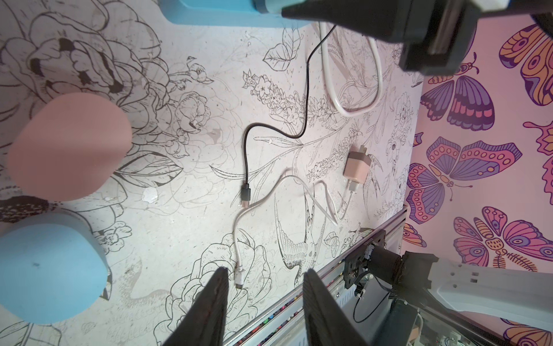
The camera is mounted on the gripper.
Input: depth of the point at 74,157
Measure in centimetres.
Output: About 10.8 centimetres from the camera.
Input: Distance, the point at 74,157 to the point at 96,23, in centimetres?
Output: About 8.0 centimetres.
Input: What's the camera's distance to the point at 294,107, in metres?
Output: Looks like 0.240 metres.
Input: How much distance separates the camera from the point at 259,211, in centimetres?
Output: About 23.1 centimetres from the camera.
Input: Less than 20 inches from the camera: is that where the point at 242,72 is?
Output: yes
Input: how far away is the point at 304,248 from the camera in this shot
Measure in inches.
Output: It's 12.0 inches away.
